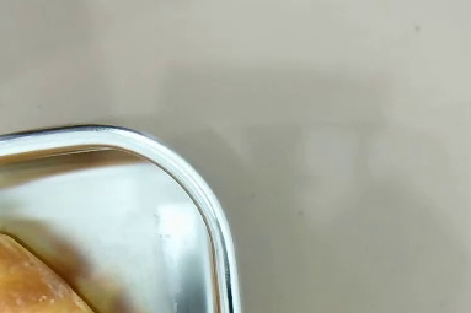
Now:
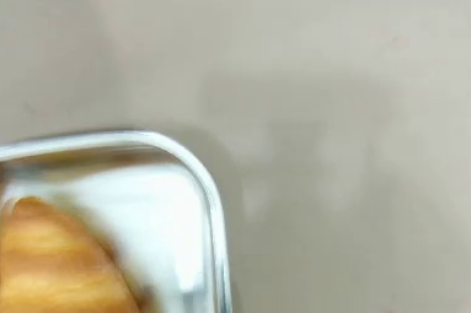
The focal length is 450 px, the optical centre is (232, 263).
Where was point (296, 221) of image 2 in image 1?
[304, 235]
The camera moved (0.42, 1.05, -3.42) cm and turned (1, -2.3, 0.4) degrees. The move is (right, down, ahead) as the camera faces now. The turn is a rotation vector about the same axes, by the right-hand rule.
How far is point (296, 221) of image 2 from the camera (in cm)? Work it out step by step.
Same point in image 1: (304, 235)
Lens distortion: small
Corrected for the turn = (304, 235) rotated by (-1, 2.3, -0.4) degrees = (322, 242)
Parallax in x = 322 - 296 = 26 px
Pixels from centre = 322 - 232 = 90 px
Depth = (focal length · move right - pixels from centre · move ahead) / parallax = (450 · 0.42 - 90 · (-3.42)) / 26 = (189 - (-307.8)) / 26 = 496.8 / 26 = 19.1 cm
